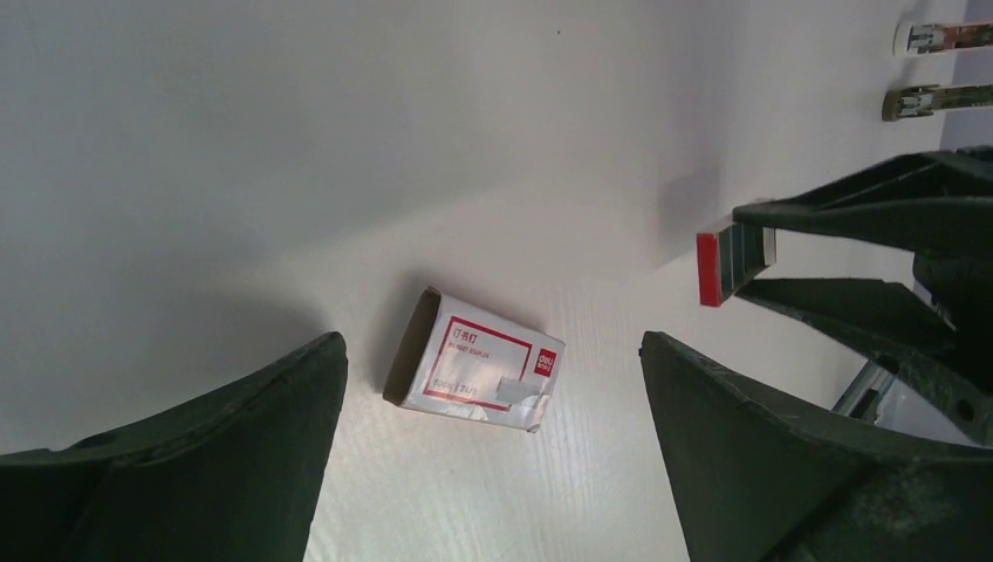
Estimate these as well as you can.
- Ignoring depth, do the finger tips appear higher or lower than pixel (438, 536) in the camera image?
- higher
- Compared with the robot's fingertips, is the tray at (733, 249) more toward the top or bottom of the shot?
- top
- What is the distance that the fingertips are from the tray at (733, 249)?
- approx. 156 millimeters
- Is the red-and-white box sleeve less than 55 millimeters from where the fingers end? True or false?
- true
